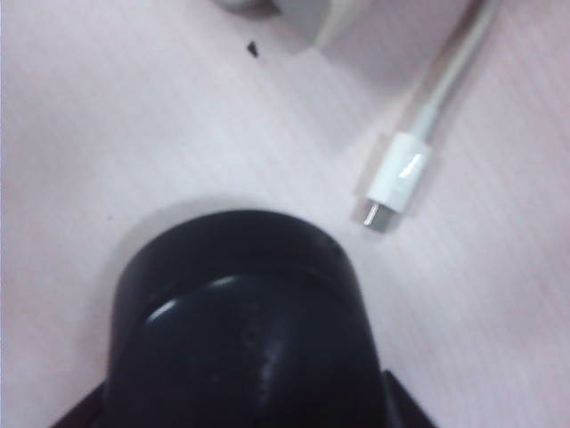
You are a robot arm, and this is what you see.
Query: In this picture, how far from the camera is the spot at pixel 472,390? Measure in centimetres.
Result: about 12 centimetres
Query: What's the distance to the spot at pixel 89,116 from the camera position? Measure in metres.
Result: about 0.10 metres
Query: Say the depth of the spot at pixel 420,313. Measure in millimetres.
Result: about 117 millimetres
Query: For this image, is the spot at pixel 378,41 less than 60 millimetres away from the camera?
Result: no
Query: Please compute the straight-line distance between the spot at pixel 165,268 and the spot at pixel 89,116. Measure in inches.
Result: about 2 inches
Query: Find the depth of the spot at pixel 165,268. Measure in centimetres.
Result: about 8 centimetres
